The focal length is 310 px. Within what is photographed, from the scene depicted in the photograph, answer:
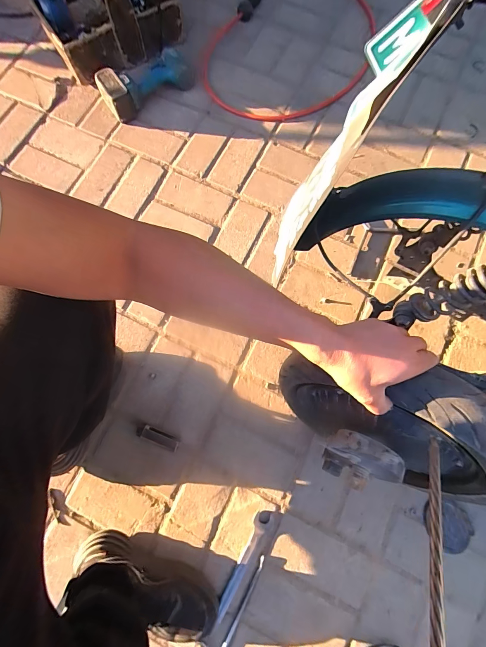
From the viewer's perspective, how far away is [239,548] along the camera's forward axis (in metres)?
0.590

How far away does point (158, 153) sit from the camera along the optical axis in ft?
2.724

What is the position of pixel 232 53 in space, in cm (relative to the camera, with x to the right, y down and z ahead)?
(-3.1, -76.7, 88.4)

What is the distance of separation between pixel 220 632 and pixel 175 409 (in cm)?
39.6

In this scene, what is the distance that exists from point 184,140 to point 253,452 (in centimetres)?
80.9

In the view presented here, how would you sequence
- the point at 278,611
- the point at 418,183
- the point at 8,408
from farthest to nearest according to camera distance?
the point at 278,611, the point at 418,183, the point at 8,408

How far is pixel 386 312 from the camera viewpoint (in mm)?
412

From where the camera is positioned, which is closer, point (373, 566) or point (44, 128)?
point (373, 566)

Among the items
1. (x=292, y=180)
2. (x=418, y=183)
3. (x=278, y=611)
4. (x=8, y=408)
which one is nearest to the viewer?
(x=8, y=408)

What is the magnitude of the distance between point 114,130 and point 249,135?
372mm

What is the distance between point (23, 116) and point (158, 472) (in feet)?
3.350

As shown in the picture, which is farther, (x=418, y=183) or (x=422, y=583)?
(x=422, y=583)

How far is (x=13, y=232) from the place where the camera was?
0.215m

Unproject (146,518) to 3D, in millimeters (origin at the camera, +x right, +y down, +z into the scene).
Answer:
(-189, 383, 611)

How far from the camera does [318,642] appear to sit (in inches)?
21.81

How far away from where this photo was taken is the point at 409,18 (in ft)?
1.039

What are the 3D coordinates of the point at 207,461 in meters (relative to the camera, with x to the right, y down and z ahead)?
(-0.073, 0.284, 0.639)

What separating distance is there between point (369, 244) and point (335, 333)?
1.728 ft

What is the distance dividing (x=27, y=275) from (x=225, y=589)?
0.652 metres

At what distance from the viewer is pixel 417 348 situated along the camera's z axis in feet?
1.109

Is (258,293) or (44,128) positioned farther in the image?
(44,128)

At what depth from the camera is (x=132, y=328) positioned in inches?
27.88

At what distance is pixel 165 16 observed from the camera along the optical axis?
83.5cm
